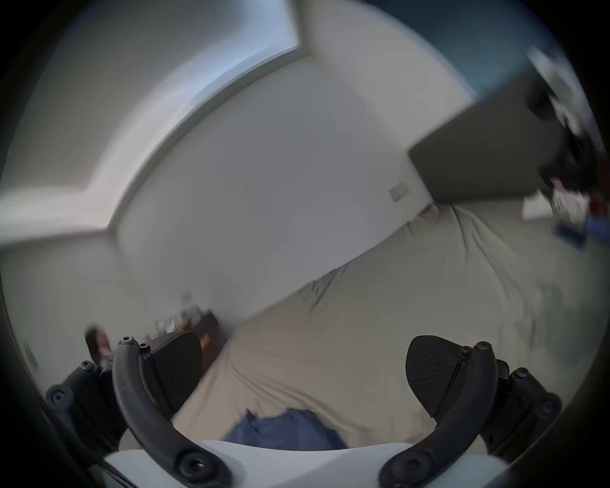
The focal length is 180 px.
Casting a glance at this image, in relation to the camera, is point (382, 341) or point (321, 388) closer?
point (321, 388)

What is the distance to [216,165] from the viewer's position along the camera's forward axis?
1303mm

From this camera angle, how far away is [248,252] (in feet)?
4.610

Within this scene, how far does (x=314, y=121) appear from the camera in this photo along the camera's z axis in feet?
4.082

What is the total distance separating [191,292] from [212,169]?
1143 millimetres

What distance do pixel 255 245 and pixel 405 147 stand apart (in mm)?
1469

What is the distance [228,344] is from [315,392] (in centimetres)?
85.0

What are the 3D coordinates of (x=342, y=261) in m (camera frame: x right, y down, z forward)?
(0.294, 0.133, 1.399)

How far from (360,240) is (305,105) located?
4.006ft

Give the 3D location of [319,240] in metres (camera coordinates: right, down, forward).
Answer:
(0.111, -0.031, 1.381)

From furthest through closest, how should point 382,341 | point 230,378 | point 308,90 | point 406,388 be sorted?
point 308,90 → point 230,378 → point 382,341 → point 406,388

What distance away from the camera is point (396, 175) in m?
1.290

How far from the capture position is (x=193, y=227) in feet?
4.535

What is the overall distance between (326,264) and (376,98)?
1.431m

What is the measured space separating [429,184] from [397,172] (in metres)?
0.285

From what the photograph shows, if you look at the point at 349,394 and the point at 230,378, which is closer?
the point at 349,394

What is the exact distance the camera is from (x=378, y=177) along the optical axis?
1299 mm

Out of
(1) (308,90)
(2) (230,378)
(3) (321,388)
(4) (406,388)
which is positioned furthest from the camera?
(1) (308,90)

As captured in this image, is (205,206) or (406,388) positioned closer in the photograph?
(406,388)

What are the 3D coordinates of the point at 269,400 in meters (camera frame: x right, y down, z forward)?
(-0.114, 0.499, 0.433)

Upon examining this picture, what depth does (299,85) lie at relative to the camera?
3.903ft

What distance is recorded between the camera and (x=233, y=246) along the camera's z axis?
4.593 ft

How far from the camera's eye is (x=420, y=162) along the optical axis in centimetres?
106.4
